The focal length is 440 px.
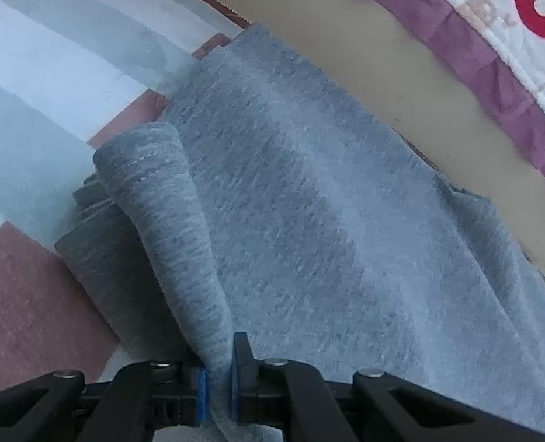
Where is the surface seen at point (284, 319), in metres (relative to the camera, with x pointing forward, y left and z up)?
(0.198, -0.006, -0.045)

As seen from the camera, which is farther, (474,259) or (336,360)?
(474,259)

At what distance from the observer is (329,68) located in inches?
16.35

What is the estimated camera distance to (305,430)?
71 mm

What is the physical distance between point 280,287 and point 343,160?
13.9 cm

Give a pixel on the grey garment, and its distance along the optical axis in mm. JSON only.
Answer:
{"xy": [301, 242], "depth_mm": 229}

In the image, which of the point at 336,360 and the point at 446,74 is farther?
the point at 446,74

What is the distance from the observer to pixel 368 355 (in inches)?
8.22

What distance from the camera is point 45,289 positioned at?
15.3 centimetres

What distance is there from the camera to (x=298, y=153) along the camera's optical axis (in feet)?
0.85

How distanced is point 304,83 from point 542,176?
0.937ft

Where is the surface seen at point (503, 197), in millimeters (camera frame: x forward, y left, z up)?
(446, -260, 29)

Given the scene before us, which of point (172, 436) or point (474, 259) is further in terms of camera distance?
point (474, 259)

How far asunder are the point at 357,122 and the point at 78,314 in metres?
0.28

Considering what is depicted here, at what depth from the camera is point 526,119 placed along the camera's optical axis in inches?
15.20

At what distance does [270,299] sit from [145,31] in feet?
0.73

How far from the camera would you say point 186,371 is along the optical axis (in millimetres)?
105

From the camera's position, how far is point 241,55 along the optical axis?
1.075 ft
